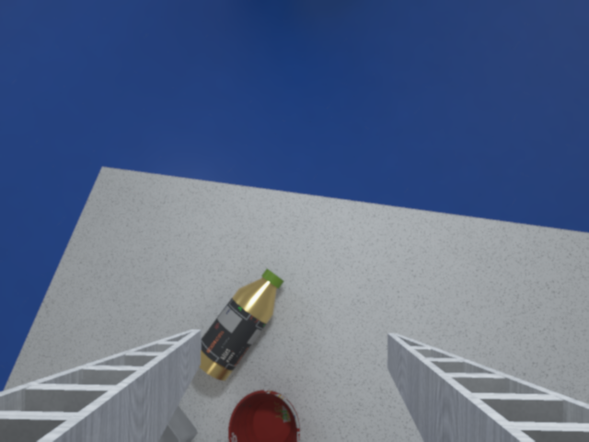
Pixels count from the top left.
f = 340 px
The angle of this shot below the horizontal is 68 degrees.
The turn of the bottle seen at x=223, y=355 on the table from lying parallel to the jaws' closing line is 54 degrees.
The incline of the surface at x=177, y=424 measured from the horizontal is 90 degrees.
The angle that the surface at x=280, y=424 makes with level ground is 0 degrees.
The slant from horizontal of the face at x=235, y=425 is 76 degrees.
